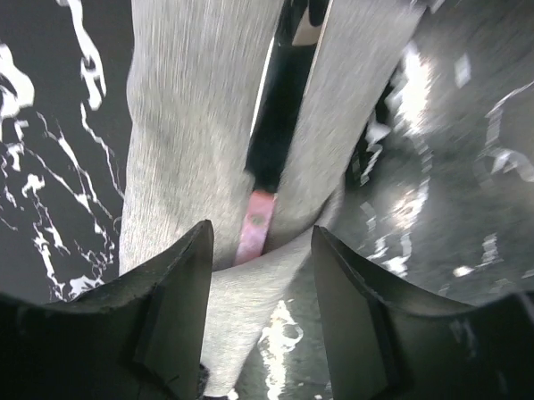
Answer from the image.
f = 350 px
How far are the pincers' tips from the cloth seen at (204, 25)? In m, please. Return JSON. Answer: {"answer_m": 0.089}
